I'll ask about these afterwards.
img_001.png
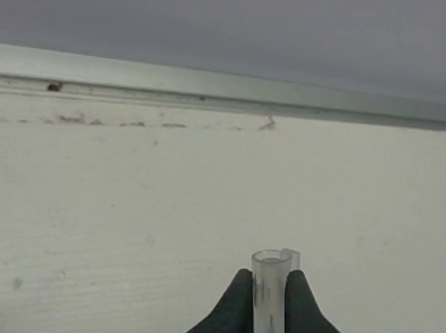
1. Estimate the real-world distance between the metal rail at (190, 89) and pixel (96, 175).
10.7 centimetres
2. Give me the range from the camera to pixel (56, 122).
35.8 centimetres
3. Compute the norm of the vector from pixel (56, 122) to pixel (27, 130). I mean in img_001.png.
1.9 centimetres
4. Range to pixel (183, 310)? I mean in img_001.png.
36.5 centimetres
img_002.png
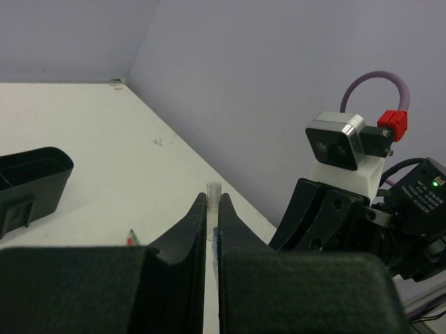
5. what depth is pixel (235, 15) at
69.6 centimetres
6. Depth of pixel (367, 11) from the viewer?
57.0 centimetres
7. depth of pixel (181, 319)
6.0 centimetres
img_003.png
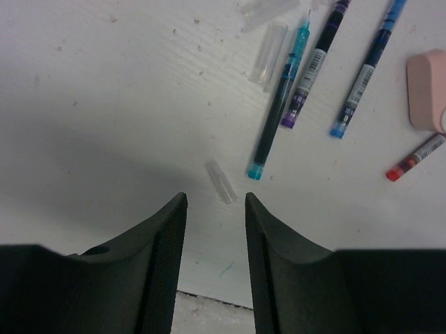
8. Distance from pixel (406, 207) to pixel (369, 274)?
26.8 centimetres
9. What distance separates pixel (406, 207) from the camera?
25.3 centimetres
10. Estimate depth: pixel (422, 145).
24.0 centimetres
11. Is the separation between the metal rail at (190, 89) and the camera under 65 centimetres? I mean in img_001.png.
Yes
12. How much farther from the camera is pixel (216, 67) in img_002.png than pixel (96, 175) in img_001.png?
39.2 centimetres
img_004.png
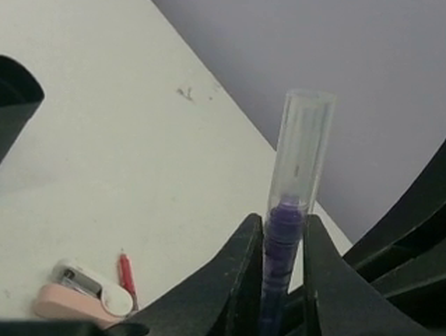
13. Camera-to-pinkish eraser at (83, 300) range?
42.4 centimetres
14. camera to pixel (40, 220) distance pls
48.3 centimetres
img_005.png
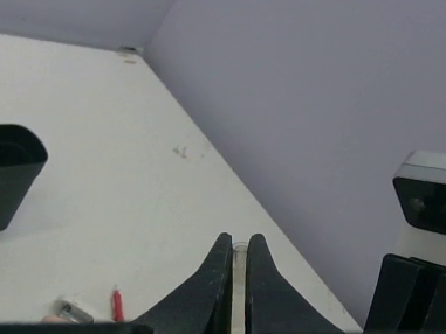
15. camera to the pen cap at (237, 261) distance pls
12.5 centimetres
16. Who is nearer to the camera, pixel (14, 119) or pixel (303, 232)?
Pixel (14, 119)
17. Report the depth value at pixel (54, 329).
3.5 centimetres
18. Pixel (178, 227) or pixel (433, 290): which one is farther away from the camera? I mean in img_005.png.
Pixel (178, 227)
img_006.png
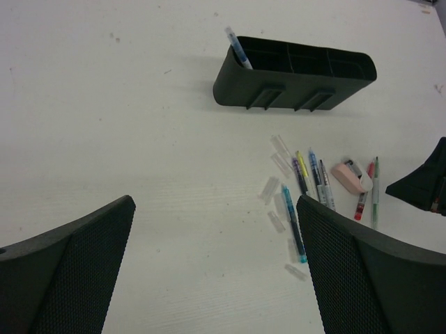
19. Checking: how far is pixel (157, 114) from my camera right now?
39.0 centimetres
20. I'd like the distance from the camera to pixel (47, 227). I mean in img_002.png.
40.2 centimetres
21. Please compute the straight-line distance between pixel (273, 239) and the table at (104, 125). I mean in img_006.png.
28.5 centimetres
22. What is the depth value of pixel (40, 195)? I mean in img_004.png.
50.2 centimetres
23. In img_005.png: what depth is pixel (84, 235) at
51.8 centimetres
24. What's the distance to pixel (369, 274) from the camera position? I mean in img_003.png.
3.3 centimetres
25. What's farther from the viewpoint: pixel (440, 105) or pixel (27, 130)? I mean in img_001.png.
Pixel (440, 105)
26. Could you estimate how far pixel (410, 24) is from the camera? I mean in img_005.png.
67.3 centimetres
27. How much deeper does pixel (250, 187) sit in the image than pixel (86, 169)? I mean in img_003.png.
3.1 centimetres
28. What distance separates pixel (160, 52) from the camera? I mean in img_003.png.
17.3 centimetres
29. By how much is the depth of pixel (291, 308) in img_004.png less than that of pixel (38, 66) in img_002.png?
47.6 centimetres
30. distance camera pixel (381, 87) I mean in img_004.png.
75.2 centimetres
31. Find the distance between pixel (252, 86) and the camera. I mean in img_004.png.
86.9 centimetres
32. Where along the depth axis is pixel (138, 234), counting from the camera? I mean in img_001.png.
36.4 centimetres
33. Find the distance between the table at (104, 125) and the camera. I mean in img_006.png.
36.2 centimetres
